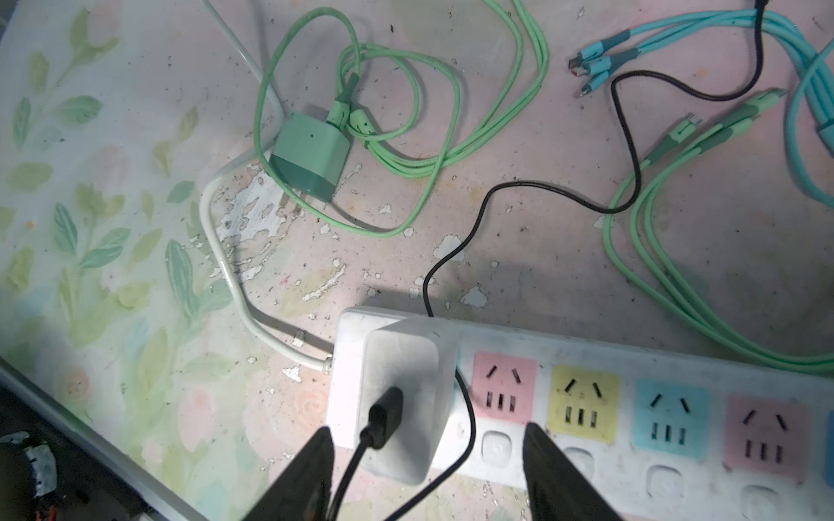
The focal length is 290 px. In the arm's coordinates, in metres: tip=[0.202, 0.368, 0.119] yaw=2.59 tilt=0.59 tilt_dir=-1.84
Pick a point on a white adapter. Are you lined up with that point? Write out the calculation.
White adapter: pixel (409, 357)
Spot straight below the gripper: (429, 419)
Error right in the image ~ -0.007 m
Error up in the image ~ 0.021 m
Image right, in the arm's axes = (cos(yaw), sin(yaw)) = (cos(2.59), sin(2.59)) = (-0.852, 0.524)
Image up, in the arm's axes = (-sin(yaw), cos(yaw)) = (-0.524, -0.852)
Move = error right * image right + error up * image up = -0.007 * (-0.852, 0.524) + 0.021 * (-0.524, -0.852) = (-0.005, -0.022) m
Goal = tip + move = (0.202, 0.368) + (-0.005, -0.022) = (0.197, 0.346) m
Distance to move = sqrt((-0.005)**2 + (-0.022)**2) = 0.023 m
Lined up (within 0.02 m)? 0.023 >= 0.02, so no
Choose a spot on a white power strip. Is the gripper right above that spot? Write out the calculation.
White power strip: pixel (696, 438)
Spot straight below the gripper: (429, 419)
Error right in the image ~ 0.127 m
Error up in the image ~ -0.023 m
Image right, in the arm's axes = (cos(yaw), sin(yaw)) = (cos(2.59), sin(2.59)) = (-0.852, 0.524)
Image up, in the arm's axes = (-sin(yaw), cos(yaw)) = (-0.524, -0.852)
Move = error right * image right + error up * image up = 0.127 * (-0.852, 0.524) + (-0.023) * (-0.524, -0.852) = (-0.096, 0.086) m
Goal = tip + move = (0.202, 0.368) + (-0.096, 0.086) = (0.106, 0.454) m
Distance to move = sqrt((-0.096)**2 + 0.086**2) = 0.129 m
Lined up (within 0.02 m)? 0.129 >= 0.02, so no
